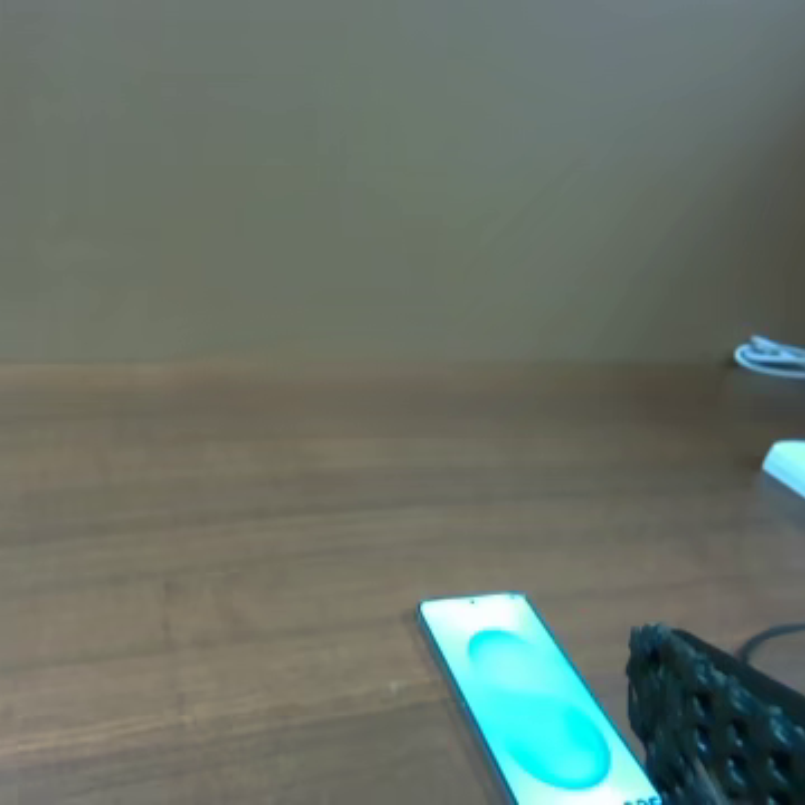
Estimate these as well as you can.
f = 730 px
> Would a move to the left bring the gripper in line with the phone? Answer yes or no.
No.
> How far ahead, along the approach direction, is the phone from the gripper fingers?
16.0 centimetres.
